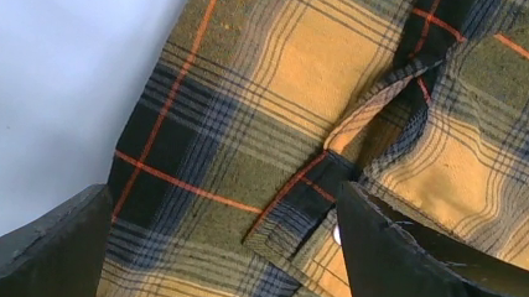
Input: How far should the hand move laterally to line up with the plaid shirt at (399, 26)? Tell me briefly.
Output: Approximately 2.8 inches to the right.
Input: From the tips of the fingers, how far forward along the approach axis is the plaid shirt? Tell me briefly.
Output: Still 3.0 inches.
